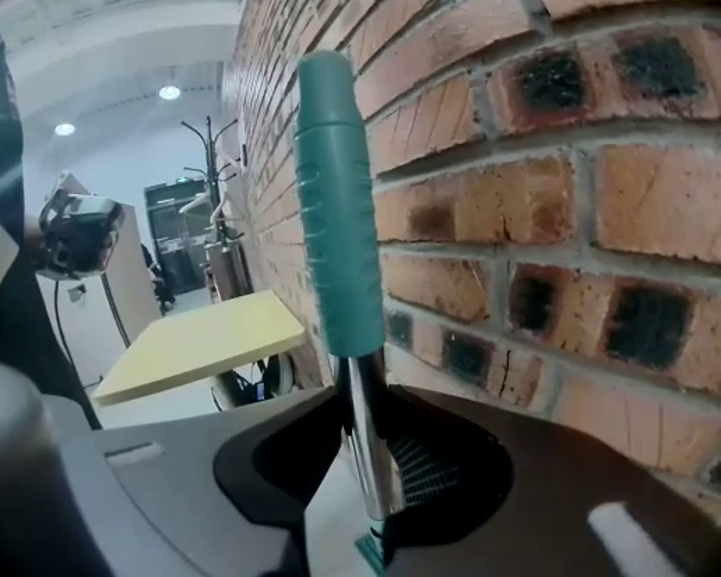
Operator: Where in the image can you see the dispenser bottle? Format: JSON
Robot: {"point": null}
